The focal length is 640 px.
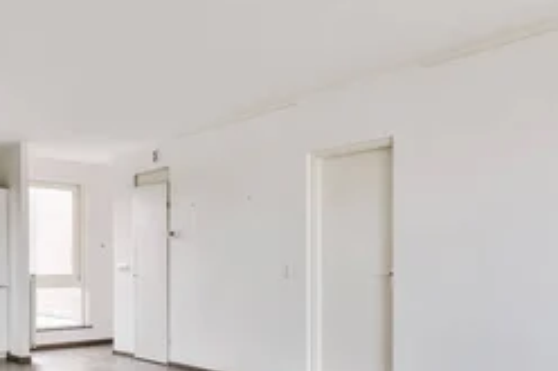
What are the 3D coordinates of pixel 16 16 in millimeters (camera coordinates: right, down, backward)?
(-1501, -939, -3999)

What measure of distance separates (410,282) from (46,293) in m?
6.11

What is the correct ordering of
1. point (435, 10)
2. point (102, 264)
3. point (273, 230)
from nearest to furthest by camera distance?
point (435, 10) < point (273, 230) < point (102, 264)

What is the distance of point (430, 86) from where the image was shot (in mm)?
4572

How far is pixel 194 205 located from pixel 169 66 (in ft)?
7.29

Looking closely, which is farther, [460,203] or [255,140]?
[255,140]

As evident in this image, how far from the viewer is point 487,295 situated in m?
4.02

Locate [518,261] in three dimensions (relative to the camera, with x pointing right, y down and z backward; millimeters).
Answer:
(1512, 487, -3877)

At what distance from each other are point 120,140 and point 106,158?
137 cm

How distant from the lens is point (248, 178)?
20.2 ft

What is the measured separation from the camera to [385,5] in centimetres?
373

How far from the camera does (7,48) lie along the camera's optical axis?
4559 millimetres

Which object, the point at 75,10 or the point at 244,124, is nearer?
the point at 75,10

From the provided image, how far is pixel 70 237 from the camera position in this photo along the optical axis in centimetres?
915

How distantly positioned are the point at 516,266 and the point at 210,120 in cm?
355

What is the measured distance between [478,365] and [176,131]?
13.7 feet

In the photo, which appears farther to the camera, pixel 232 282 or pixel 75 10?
pixel 232 282

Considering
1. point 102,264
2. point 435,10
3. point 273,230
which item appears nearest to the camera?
point 435,10

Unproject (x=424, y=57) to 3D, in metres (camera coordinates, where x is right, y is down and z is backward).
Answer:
(1.02, -0.87, -4.56)

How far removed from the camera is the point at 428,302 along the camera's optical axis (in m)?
4.38

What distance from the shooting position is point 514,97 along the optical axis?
404 centimetres

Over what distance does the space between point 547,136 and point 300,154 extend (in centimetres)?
227

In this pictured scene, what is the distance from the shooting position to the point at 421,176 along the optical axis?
4.55m
